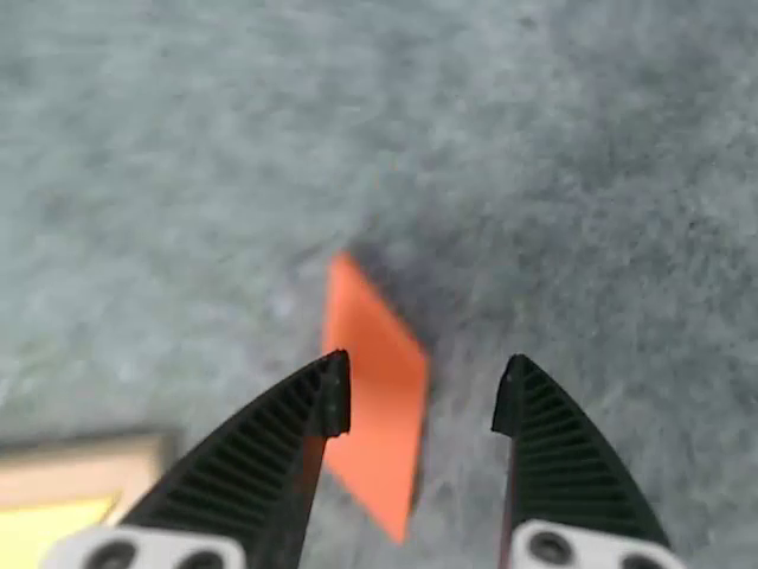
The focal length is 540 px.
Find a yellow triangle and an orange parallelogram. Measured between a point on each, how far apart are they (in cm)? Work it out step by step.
Yellow triangle: at (30, 530), depth ≈ 14.2 cm
Orange parallelogram: at (374, 459), depth ≈ 14.1 cm
Difference in the image plane ≈ 9.3 cm
Depth difference = 14.2 − 14.1 = 0.1 cm
Total distance = √(difference in the image plane² + depth difference²) = √(9.3² + 0.1²) = 9.3 cm
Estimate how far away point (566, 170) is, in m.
0.14
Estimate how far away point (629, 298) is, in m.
0.14
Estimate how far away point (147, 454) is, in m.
0.14
